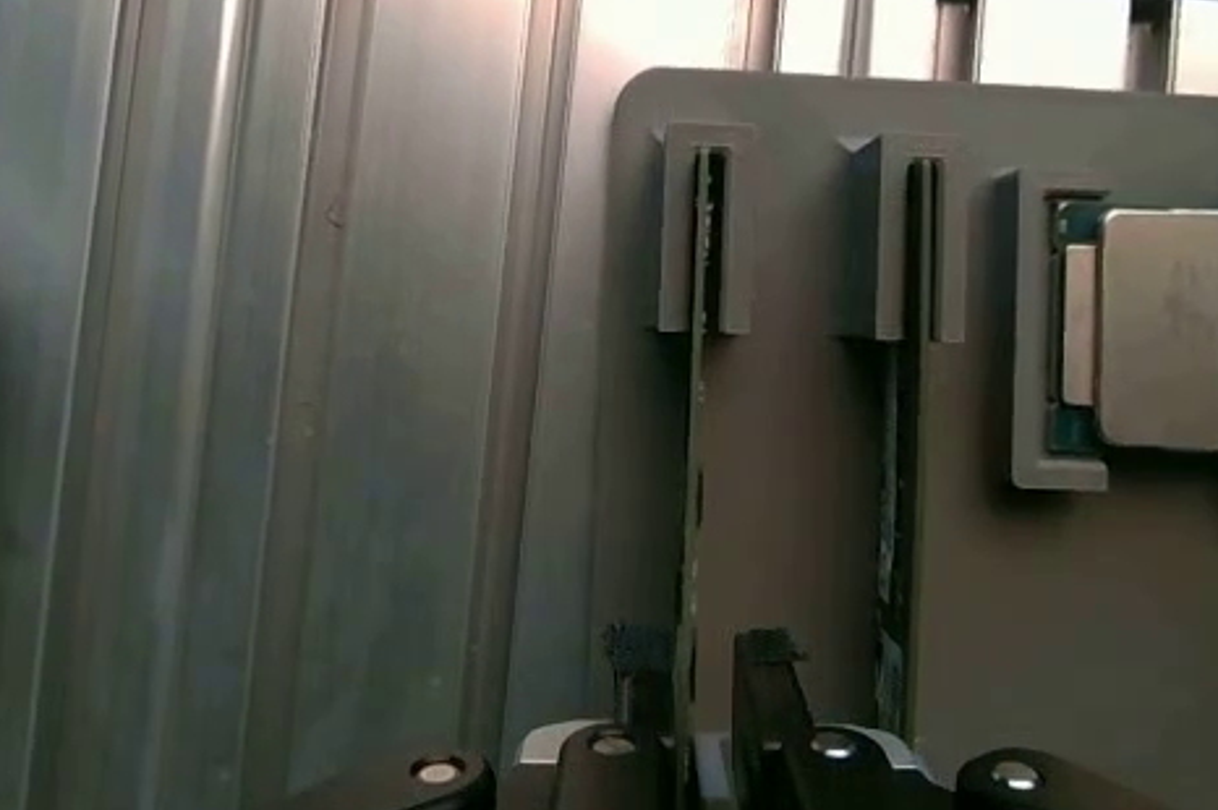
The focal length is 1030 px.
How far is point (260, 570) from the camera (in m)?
0.19
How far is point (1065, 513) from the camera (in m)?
0.19
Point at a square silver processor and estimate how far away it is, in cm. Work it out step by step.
Position in the image: (1198, 288)
Opposite edges: (1199, 451), (1204, 213)
Apparent size = √((1204 − 1199)² + (451 − 213)²) = 238 px
Real size ≈ 4.2 cm
Distance = focal length × real size ÷ apparent size = 1030 × 4.2 ÷ 238 = 18.2 cm
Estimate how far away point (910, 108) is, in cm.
19.7
